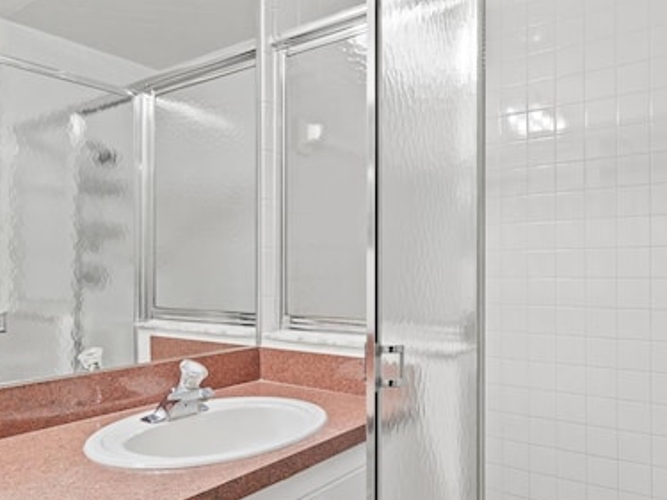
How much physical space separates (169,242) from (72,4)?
0.66 metres

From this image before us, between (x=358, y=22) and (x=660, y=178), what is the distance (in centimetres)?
119

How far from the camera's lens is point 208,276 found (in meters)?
1.77

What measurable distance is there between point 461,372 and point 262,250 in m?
0.89

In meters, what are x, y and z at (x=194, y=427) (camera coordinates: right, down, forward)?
(-0.34, 0.45, 1.39)

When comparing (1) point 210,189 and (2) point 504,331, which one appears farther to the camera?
(2) point 504,331

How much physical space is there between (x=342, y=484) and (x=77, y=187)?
979 millimetres

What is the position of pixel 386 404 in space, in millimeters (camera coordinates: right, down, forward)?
(90, 253, 873)

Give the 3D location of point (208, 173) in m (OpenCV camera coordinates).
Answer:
(-0.40, -0.25, 1.78)

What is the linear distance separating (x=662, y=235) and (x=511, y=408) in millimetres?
895

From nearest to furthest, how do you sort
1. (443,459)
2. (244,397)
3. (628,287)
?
(443,459) → (244,397) → (628,287)

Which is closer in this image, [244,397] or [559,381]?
[244,397]

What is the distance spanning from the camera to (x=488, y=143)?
222cm

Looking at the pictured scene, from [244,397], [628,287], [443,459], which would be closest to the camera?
[443,459]

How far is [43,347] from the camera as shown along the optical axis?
132 cm

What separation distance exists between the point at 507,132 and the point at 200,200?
1265 millimetres

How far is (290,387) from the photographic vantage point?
5.69 ft

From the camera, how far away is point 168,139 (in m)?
1.65

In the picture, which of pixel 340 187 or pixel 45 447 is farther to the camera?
pixel 340 187

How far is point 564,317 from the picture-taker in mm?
2013

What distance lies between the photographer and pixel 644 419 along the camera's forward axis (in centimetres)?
181

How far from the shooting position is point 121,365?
4.85 ft

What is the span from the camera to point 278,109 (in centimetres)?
188
